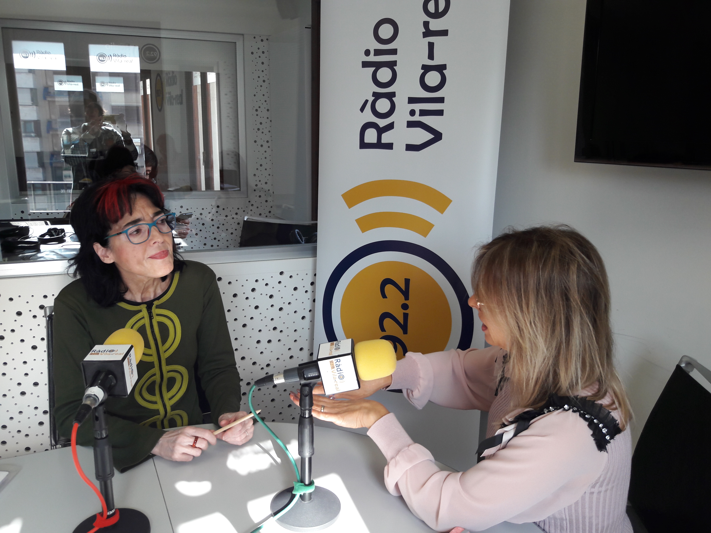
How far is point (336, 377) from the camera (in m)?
0.98
